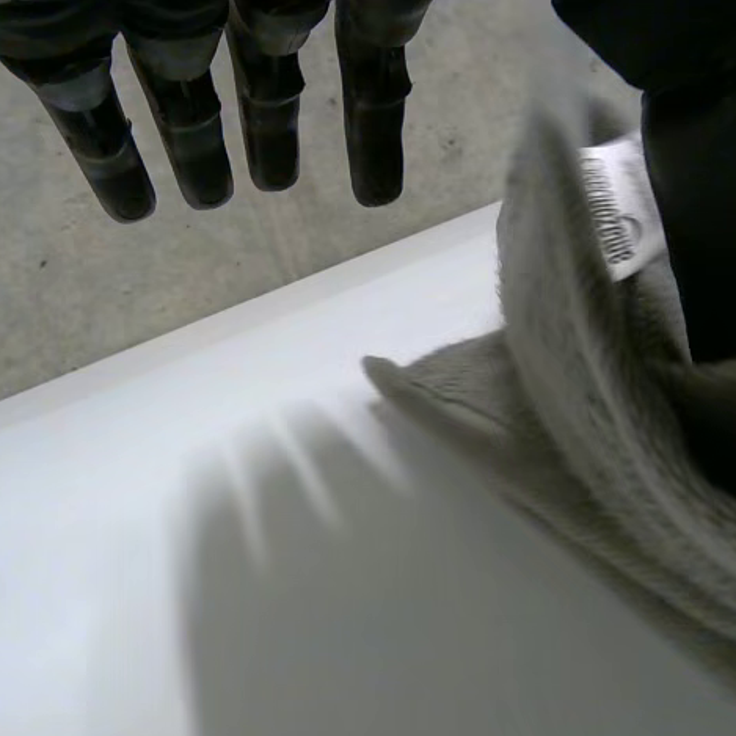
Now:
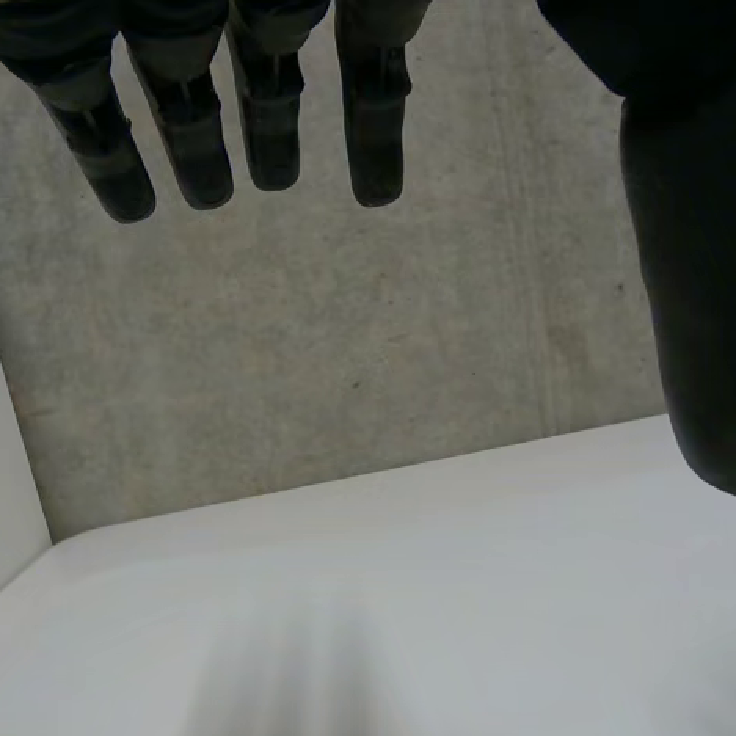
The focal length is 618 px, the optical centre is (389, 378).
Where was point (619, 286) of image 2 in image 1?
[331, 100]
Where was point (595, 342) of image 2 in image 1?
[319, 169]
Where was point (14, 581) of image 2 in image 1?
out of view
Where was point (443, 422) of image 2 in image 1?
[165, 289]
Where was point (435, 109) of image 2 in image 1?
out of view
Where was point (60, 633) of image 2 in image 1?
out of view
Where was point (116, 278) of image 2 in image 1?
out of view
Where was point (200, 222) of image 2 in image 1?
out of view
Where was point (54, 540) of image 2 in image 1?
out of view
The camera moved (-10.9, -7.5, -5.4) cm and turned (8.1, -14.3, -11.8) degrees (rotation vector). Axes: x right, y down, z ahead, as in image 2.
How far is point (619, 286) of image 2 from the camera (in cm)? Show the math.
In image 1: (331, 100)
Lens distortion: small
Corrected for the turn = (331, 100) rotated by (-8.1, 14.3, 11.8) degrees = (532, 205)
Parallax in x = 532 - 619 = -87 px
Pixels from centre = 532 - 389 = 143 px
Depth = (focal length · move right - pixels from centre · move ahead) / parallax = (618 · (-10.9) - 143 · (-5.4)) / (-87) = (-6736.2 - (-772.2)) / (-87) = -5964 / (-87) = 68.6 cm
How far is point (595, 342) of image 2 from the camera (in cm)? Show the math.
In image 1: (319, 169)
Lens distortion: small
Corrected for the turn = (319, 169) rotated by (-8.1, 14.3, 11.8) degrees = (507, 267)
Parallax in x = 507 - 595 = -88 px
Pixels from centre = 507 - 389 = 118 px
Depth = (focal length · move right - pixels from centre · move ahead) / parallax = (618 · (-10.9) - 118 · (-5.4)) / (-88) = (-6736.2 - (-637.2)) / (-88) = -6099 / (-88) = 69.3 cm
